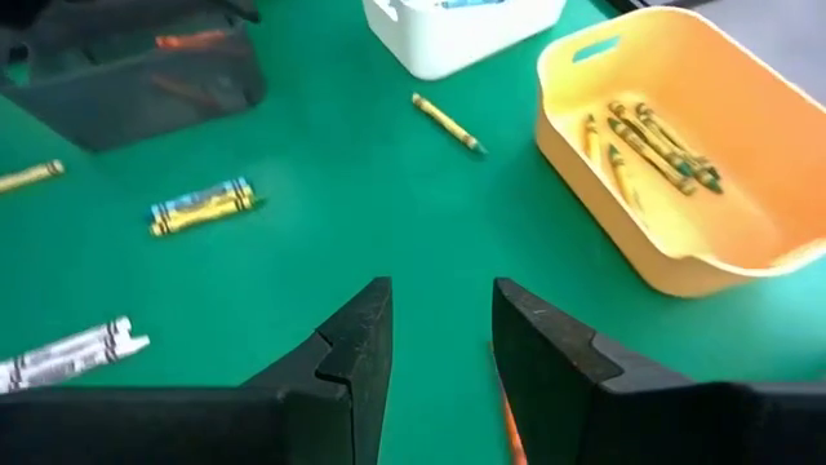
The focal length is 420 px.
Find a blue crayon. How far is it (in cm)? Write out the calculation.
Location: (187, 202)
Opposite edges: (151, 215), (246, 183)
Apparent size = √((246 − 151)² + (215 − 183)²) = 100 px
Actual size ≈ 7.9 cm
Distance from the camera = focal length × actual size / apparent size = 420 × 7.9 / 100 = 33.2 cm
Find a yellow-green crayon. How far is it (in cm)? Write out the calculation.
Location: (680, 181)
Opposite edges: (608, 120), (693, 191)
Apparent size = √((693 − 608)² + (191 − 120)²) = 111 px
Actual size ≈ 8.9 cm
Distance from the camera = focal length × actual size / apparent size = 420 × 8.9 / 111 = 33.7 cm
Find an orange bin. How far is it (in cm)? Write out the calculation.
Location: (706, 240)
Opposite edges: (598, 220), (778, 75)
Apparent size = √((778 − 598)² + (220 − 75)²) = 231 px
Actual size ≈ 15.3 cm
Distance from the camera = focal length × actual size / apparent size = 420 × 15.3 / 231 = 27.8 cm
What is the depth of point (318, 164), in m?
0.362
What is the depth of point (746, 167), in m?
0.319
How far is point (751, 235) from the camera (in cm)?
30.6
